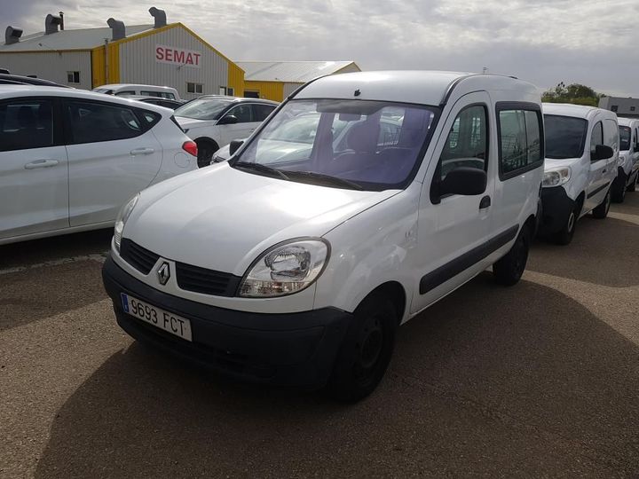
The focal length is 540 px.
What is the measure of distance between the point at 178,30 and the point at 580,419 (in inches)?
1283

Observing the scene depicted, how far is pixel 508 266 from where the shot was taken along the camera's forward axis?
5.09 meters

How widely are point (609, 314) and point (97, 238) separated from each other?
5.11 m

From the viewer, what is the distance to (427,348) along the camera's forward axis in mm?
3793

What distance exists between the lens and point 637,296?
534 cm

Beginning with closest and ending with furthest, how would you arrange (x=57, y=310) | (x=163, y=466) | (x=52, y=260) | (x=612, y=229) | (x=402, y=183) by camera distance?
(x=163, y=466)
(x=402, y=183)
(x=57, y=310)
(x=52, y=260)
(x=612, y=229)

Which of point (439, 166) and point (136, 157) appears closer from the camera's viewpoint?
point (439, 166)

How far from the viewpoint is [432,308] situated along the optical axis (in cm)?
459

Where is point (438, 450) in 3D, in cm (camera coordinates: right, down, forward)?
(59, 104, 266)

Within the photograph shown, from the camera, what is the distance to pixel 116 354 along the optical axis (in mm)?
3359

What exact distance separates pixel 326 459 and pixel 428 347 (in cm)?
150

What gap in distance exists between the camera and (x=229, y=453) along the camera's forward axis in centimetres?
252

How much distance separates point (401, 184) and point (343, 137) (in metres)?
0.68

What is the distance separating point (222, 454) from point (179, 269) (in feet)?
2.92

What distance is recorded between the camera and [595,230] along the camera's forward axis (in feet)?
28.3

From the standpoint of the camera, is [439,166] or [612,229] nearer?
[439,166]

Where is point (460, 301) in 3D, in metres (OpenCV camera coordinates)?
(1.25, 0.55, 4.82)

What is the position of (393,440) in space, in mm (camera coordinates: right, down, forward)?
(370, 1005, 2705)

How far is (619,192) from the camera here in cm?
1187

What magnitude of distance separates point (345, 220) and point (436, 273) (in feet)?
3.26

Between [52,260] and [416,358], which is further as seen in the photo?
[52,260]

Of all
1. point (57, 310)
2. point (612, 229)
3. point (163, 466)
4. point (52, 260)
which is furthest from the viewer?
point (612, 229)

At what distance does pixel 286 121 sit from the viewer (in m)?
4.00
